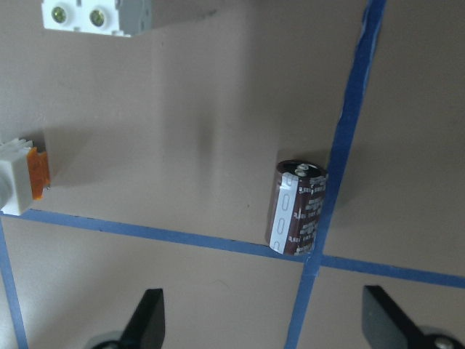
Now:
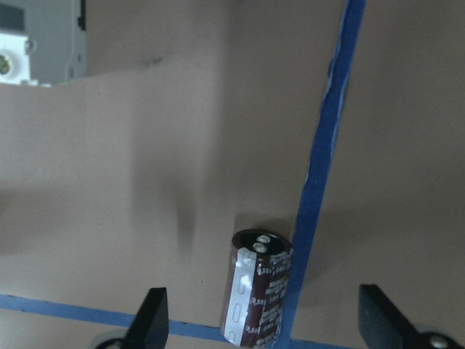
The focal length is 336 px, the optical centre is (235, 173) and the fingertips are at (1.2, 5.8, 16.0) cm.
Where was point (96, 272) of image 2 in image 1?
[160, 198]
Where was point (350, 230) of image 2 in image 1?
[377, 161]
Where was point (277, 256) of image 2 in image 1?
[315, 178]
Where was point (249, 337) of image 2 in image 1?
[291, 245]
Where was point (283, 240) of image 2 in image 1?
[319, 168]
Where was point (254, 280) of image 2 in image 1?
[296, 197]
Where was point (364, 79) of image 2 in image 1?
[394, 24]
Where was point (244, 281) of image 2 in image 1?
[287, 199]
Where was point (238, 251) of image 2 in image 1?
[283, 175]
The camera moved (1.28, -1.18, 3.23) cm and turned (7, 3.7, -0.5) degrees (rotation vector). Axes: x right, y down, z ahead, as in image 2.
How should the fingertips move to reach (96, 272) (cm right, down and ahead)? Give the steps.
Same point in image 1: (160, 198)
Lens distortion: small
Without the rotation = (160, 198) rotated by (-7, -3.7, 0.5) degrees = (135, 240)
Shift in x = 135 − 96 = 39 px
Pixels from centre = 135 − 235 = -100 px
Depth = (focal length × move right − pixels from centre × move ahead) / shift = (336 × 1.28 − (-100) × 3.23) / 39 = (430.08 − (-323)) / 39 = 753.08 / 39 = 19.3 cm
Right of the camera = (x − centre x) × depth / focal length = (96 − 235) × 19.3 / 336 = -8.0 cm
Down from the camera = (y − centre y) × depth / focal length = (272 − 173) × 19.3 / 336 = 5.7 cm
From the fingertips = (right, down, depth) − fingertips = (-8.0, 5.7, 19.3) − (1.2, 5.8, 16.0) = (-9.2, -0.1, 3.3) cm
Between the fingers? no
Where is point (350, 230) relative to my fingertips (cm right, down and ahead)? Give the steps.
Same point in image 1: (377, 161)
Lens distortion: small
Without the rotation = (377, 161) rotated by (-7, -3.7, 0.5) degrees = (352, 203)
Shift in y = 203 − 230 = -27 px
Pixels from centre = 203 − 173 = 30 px
Depth = (focal length × move down − pixels from centre × move ahead) / shift = (336 × (-1.18) − 30 × 3.23) / (-27) = (-396.48 − 96.9) / (-27) = -493.38 / (-27) = 18.3 cm
Right of the camera = (x − centre x) × depth / focal length = (350 − 235) × 18.3 / 336 = 6.3 cm
Down from the camera = (y − centre y) × depth / focal length = (230 − 173) × 18.3 / 336 = 3.1 cm
From the fingertips = (right, down, depth) − fingertips = (6.3, 3.1, 18.3) − (1.2, 5.8, 16.0) = (5.1, -2.7, 2.3) cm
Between the fingers? no
